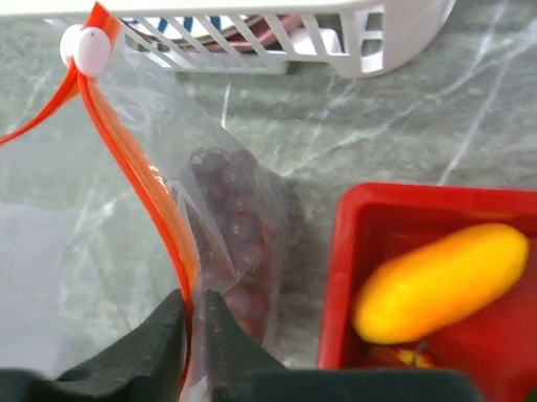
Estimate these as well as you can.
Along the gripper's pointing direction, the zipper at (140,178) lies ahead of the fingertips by 2.3 centimeters.
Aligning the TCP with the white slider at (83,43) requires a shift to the left.
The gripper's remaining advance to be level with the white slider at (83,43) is 5.0 centimeters.
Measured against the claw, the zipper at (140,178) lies left.
